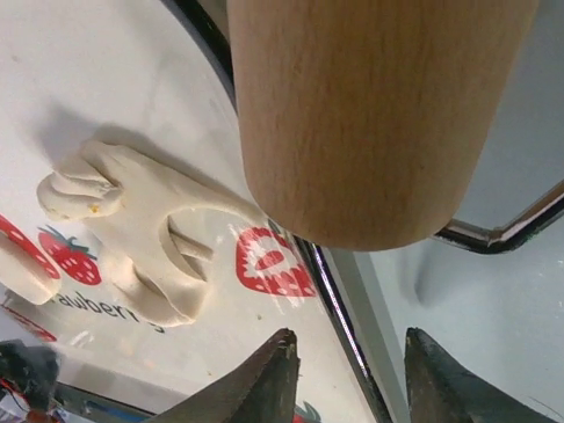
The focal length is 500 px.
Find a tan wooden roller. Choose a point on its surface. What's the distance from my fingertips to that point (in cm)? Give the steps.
Where the fingertips would meet: at (350, 337), depth ≈ 14.9 cm
Tan wooden roller: at (378, 116), depth ≈ 6.2 cm
Forward = object depth − fingertip depth = 6.2 − 14.9 = -8.7 cm
Right of the fingertips ≈ 0.4 cm
Down from the fingertips ≈ -3.7 cm
Total distance = √(forward² + right² + down²) = √((-8.7)² + 0.4² + (-3.7)²) = 9.5 cm
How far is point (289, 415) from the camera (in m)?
0.123
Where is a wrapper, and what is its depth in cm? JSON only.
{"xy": [1, 257], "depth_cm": 24.6}
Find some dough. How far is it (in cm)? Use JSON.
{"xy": [146, 243], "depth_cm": 16.5}
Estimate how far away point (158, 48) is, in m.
0.112
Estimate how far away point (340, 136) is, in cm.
6.5
